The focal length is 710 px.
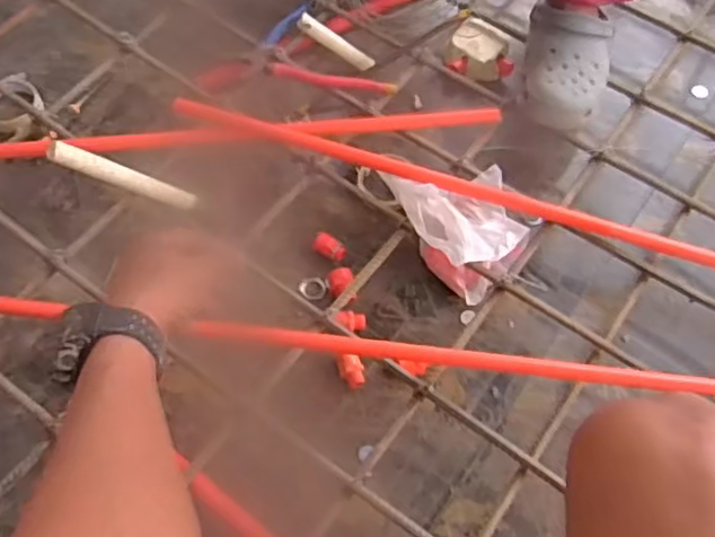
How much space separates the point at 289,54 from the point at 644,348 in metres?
0.693

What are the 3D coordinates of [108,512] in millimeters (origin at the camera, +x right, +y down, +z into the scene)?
(-116, 114, 334)

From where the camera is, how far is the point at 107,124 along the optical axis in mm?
1093

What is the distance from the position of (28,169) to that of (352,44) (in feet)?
1.702

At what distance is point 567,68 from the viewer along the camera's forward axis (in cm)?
101.8

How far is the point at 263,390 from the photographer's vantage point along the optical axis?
2.802 feet

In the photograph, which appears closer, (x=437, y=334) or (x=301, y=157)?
(x=437, y=334)

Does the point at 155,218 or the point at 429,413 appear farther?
the point at 155,218

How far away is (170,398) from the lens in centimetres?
90.0

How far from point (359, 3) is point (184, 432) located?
72.7 cm

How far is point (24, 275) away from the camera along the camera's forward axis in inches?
37.76

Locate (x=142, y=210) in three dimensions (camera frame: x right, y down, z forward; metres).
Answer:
(-0.297, -0.080, 0.988)

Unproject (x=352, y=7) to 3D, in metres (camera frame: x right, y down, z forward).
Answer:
(-0.008, -0.425, 1.162)

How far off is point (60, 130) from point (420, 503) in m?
0.708

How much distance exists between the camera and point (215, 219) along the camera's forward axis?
42.67 inches

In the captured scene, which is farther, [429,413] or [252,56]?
[252,56]

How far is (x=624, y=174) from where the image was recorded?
1046 mm

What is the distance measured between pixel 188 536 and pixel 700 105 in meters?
1.096

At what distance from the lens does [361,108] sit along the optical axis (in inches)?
41.94

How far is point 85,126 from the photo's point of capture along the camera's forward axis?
42.48 inches

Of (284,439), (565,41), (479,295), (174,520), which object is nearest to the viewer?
(174,520)

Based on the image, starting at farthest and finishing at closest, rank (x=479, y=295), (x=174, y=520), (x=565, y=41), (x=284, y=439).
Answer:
(x=565, y=41) → (x=479, y=295) → (x=284, y=439) → (x=174, y=520)

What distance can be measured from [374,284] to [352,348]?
0.140 metres
